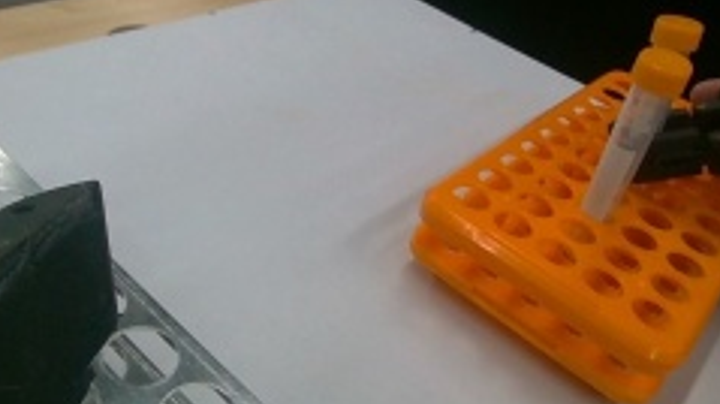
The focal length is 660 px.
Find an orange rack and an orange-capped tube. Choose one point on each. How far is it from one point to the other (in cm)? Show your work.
Orange rack: at (607, 290), depth ≈ 27.6 cm
Orange-capped tube: at (664, 67), depth ≈ 25.2 cm
Offset across the image ≈ 9.1 cm
Depth offset = 27.6 − 25.2 = 2.4 cm
Straight-line distance = √(offset across the image² + depth offset²) = √(9.1² + 2.4²) = 9.4 cm
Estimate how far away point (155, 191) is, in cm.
33.0
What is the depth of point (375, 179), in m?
0.378
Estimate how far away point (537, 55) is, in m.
1.227
